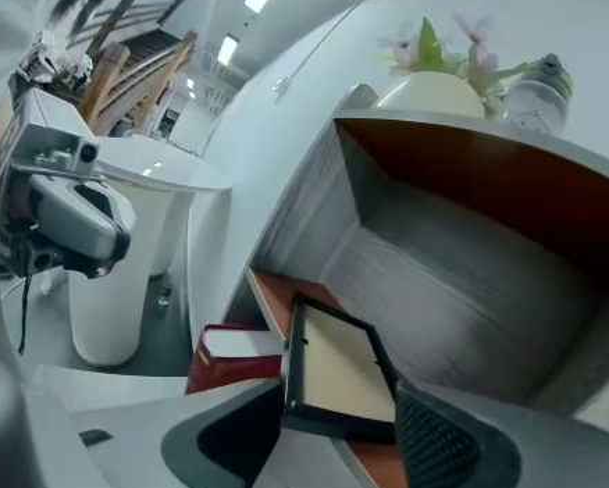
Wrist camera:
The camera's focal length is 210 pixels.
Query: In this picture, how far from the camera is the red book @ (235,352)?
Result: ~20.7 cm
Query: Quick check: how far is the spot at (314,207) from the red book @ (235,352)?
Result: ~19.2 cm
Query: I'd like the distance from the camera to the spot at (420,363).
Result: ~17.7 cm
